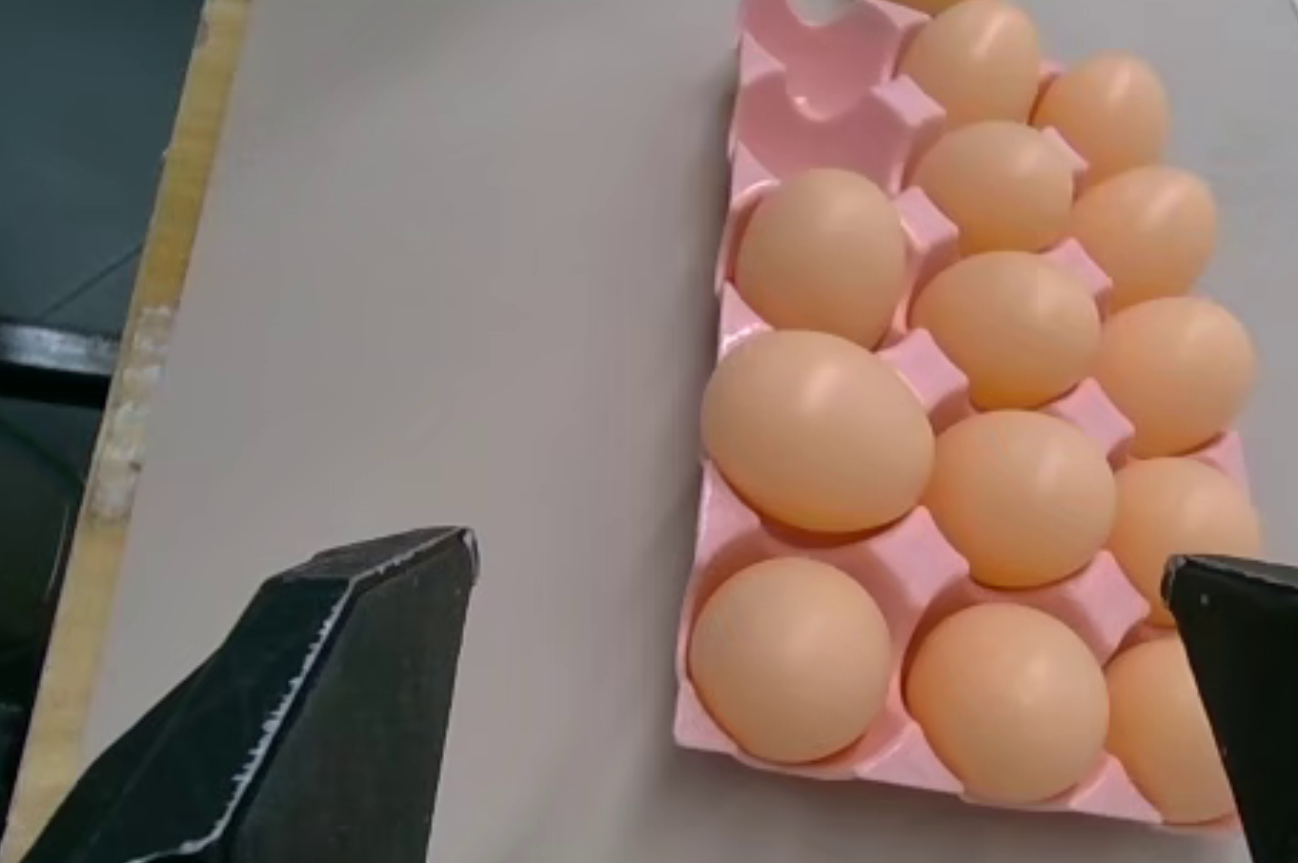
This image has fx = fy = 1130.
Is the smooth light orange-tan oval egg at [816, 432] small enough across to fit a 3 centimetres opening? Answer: no
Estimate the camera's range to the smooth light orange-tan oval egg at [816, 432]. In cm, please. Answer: Somewhere near 22.1 centimetres.
